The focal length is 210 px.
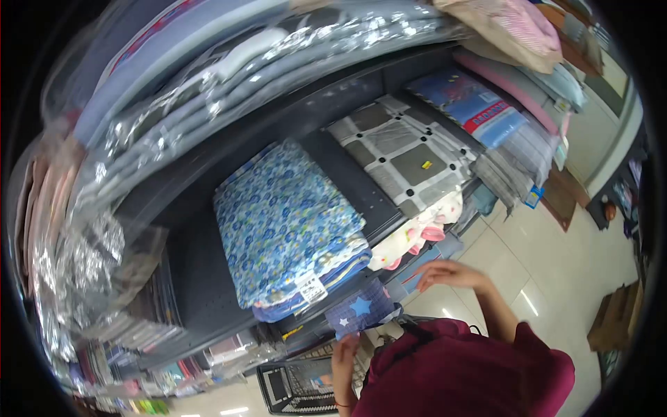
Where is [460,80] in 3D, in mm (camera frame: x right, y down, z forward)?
(424, -407, 511)

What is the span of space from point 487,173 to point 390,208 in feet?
1.92

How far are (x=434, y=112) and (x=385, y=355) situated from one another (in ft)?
2.25

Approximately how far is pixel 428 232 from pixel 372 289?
32.1 centimetres

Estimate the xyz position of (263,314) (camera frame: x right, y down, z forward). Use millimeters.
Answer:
(-117, 191, 322)

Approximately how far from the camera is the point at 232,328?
36.5cm

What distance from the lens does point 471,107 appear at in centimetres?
45.6

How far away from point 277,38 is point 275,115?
60mm

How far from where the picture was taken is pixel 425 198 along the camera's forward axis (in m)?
0.39

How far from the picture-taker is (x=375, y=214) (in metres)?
0.41

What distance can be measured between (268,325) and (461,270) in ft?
1.96

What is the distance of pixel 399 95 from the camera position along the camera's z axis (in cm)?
55.6

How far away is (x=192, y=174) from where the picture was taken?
0.12m

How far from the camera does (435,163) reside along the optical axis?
1.374ft

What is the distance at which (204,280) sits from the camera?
1.433ft

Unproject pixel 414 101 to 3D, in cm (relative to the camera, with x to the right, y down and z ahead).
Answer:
(24.3, -30.2, 53.4)

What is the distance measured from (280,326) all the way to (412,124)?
29.01 inches

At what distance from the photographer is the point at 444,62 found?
0.57 meters
